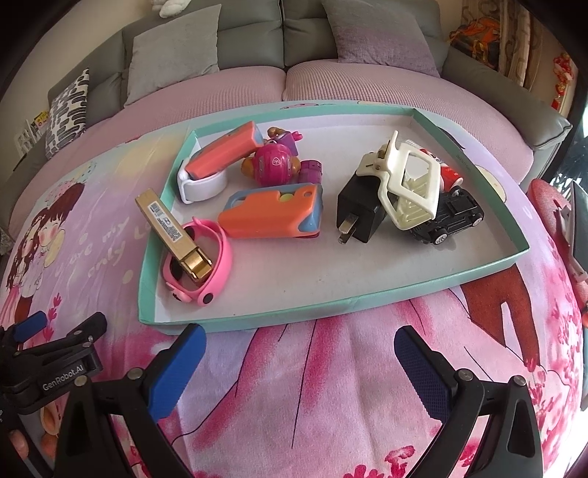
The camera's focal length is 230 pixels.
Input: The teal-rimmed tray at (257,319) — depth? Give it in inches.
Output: 4.4
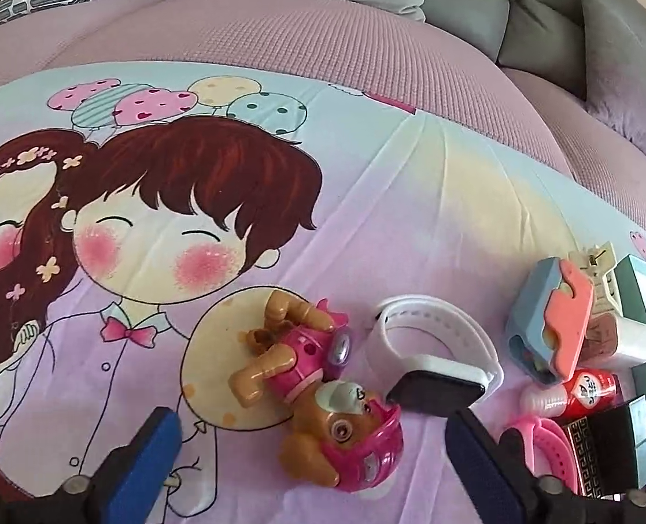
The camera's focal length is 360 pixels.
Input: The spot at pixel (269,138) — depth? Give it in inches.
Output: 8.8
